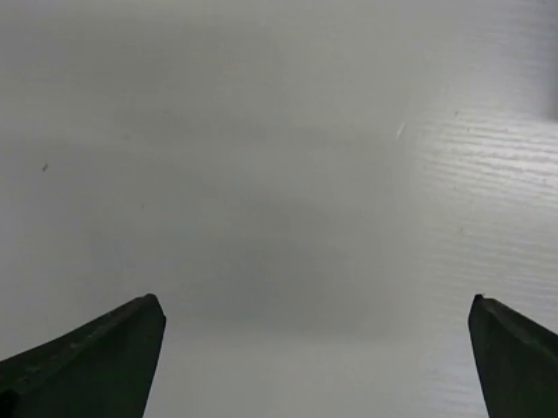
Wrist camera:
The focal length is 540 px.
Please report the distance between the lens and the surface at [516, 188].

approx. 23.1 cm

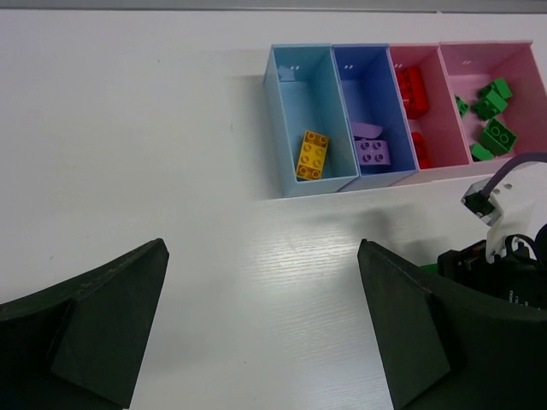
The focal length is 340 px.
Please report the distance between the lens and the surface at [220, 125].

approx. 42.8 cm

